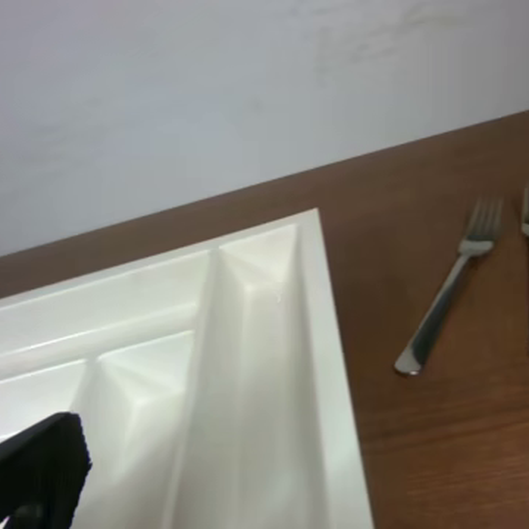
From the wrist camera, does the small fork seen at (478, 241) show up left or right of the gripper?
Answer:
right
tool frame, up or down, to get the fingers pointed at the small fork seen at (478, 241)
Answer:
down
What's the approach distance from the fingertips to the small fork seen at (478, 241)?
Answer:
29.6 centimetres
